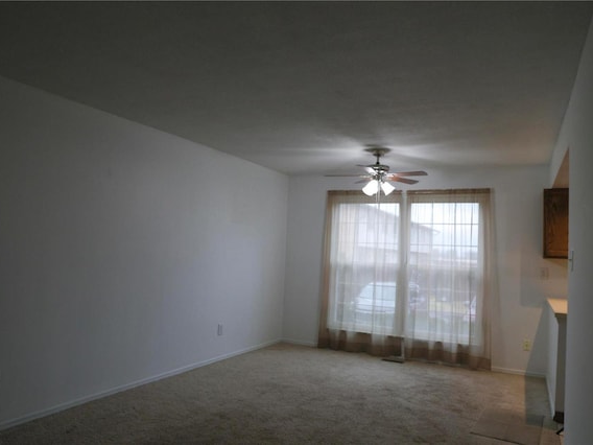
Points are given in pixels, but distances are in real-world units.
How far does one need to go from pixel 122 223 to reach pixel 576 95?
364cm

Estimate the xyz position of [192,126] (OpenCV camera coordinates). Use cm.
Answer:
(-97, -89, 458)

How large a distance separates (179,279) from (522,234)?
4003 mm

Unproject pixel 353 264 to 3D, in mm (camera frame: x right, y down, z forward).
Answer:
(778, 579, 6708)

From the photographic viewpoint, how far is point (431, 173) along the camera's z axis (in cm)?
631

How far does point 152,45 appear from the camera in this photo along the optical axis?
275 cm

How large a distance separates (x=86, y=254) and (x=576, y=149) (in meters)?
3.65

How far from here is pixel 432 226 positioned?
622 centimetres

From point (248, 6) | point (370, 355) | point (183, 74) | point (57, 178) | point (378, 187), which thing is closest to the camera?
point (248, 6)

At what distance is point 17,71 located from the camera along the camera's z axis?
329 cm

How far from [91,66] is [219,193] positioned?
2.73 meters

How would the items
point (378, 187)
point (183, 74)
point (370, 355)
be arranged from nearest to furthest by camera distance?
point (183, 74) → point (378, 187) → point (370, 355)

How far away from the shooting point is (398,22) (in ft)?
7.75

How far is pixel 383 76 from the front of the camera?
10.1 feet

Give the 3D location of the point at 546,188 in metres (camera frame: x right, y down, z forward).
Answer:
(2.90, -0.39, 5.70)

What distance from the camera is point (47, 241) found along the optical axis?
374cm

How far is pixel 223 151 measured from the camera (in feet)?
18.7

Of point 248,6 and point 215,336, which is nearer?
point 248,6

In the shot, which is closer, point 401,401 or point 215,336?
point 401,401

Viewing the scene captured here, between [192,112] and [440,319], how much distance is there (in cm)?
396

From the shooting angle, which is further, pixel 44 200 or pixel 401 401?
pixel 401 401

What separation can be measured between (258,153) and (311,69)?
2.69m

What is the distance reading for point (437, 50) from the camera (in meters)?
2.67
